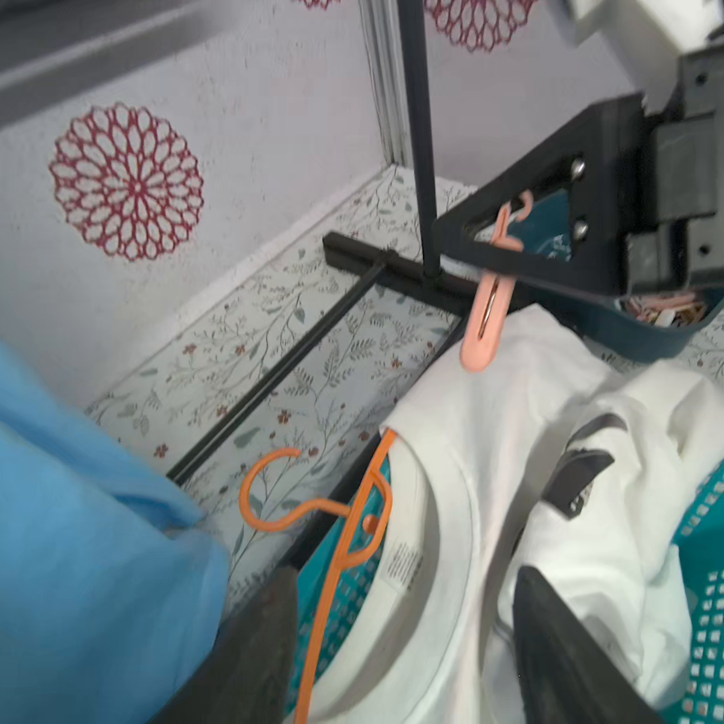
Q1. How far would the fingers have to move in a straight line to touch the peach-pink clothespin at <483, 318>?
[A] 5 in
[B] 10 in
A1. A

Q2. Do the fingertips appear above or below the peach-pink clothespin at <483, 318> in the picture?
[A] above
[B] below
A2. B

